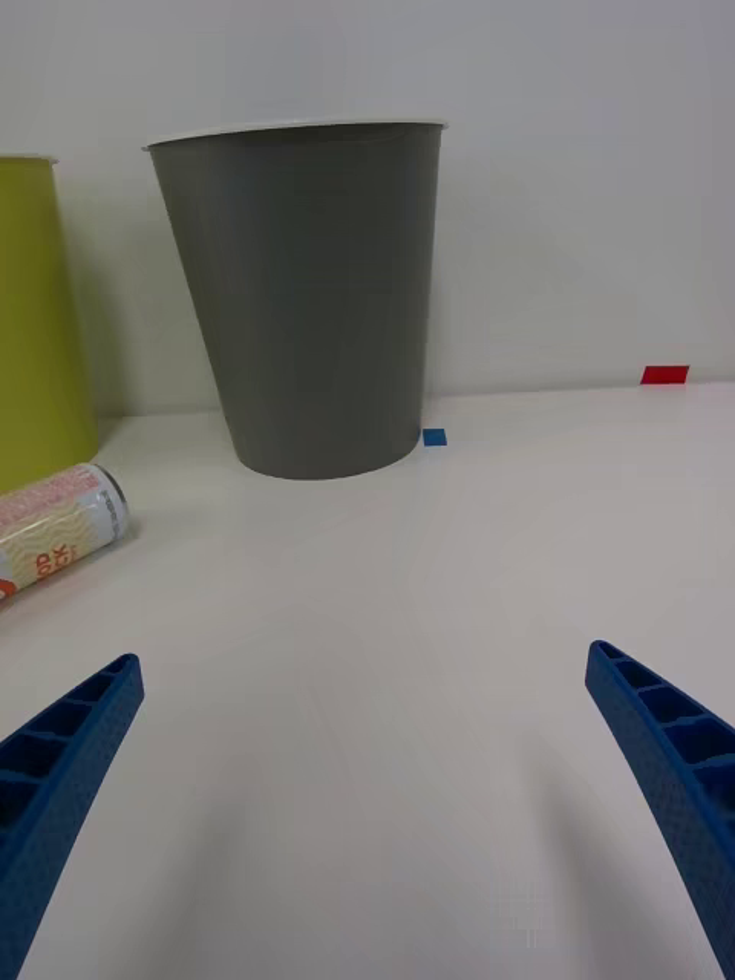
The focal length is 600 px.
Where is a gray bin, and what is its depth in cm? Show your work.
Pixel: (314, 307)
Edges: (295, 125), (304, 480)
Apparent size = √((304 − 295)² + (480 − 125)²) = 355 px
Real size ≈ 22.8 cm
Distance from the camera = focal length × real size ÷ apparent size = 600 × 22.8 ÷ 355 = 38.5 cm
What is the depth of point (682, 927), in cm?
17.3
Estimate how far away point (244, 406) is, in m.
0.438
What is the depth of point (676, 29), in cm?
46.4
